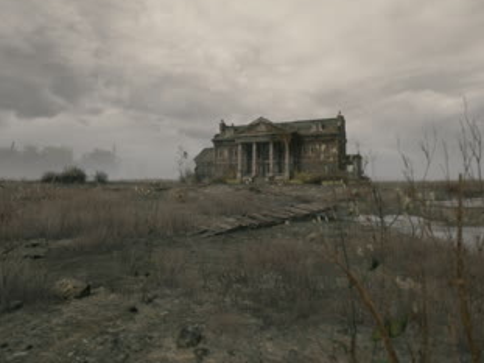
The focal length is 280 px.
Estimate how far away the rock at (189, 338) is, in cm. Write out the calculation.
Endpoints: (176, 338), (204, 338)
Real size ≈ 25.0 cm
Apparent size = 204 - 176 = 28 px
Distance = focal length · real size / apparent size = 280 · 25.0 / 28 = 250.0 cm
